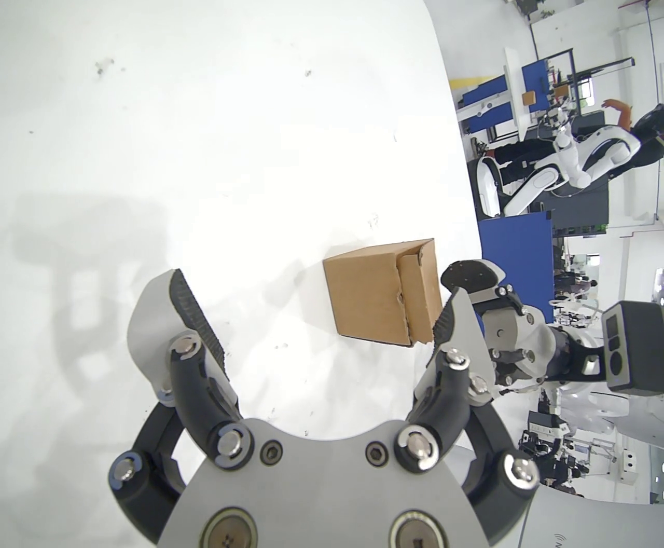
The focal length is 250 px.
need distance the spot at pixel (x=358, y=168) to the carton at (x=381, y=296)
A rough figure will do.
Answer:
I get 0.16 m.
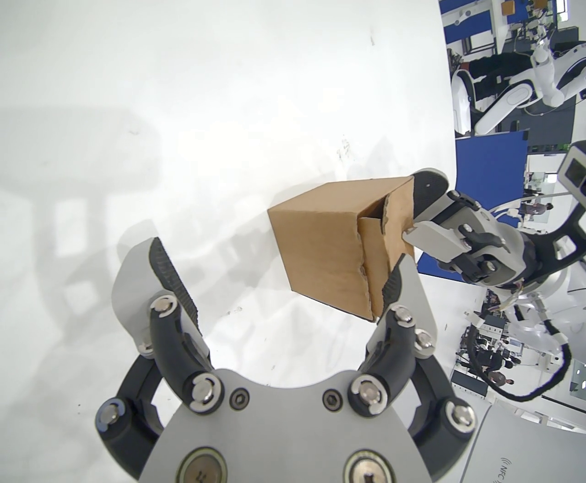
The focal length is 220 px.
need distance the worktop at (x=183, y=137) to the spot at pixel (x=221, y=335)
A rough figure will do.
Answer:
I get 0.14 m.
